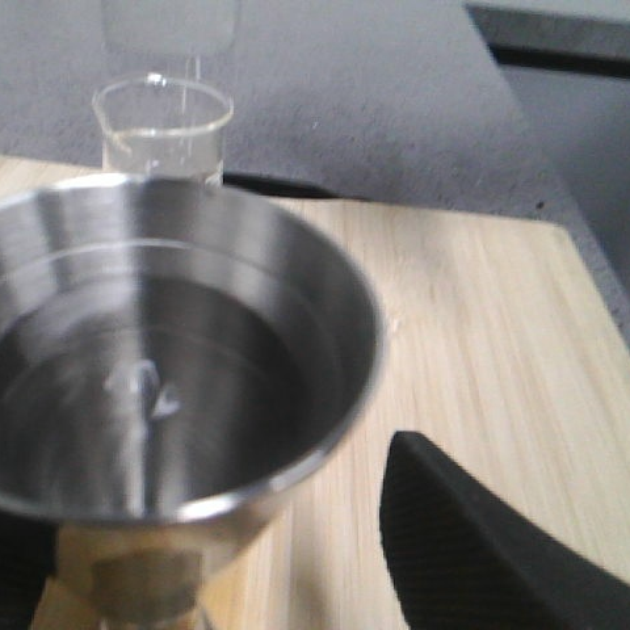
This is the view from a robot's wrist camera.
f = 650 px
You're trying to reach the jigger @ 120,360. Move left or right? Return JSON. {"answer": "left"}
